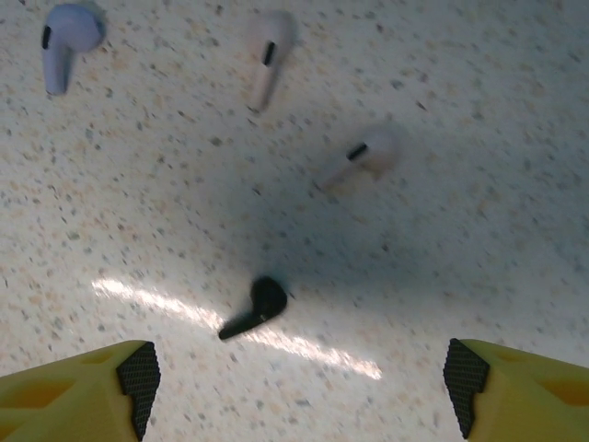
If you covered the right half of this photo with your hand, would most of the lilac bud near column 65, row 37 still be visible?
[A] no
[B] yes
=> B
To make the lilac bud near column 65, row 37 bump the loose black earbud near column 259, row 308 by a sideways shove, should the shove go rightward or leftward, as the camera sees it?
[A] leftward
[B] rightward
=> B
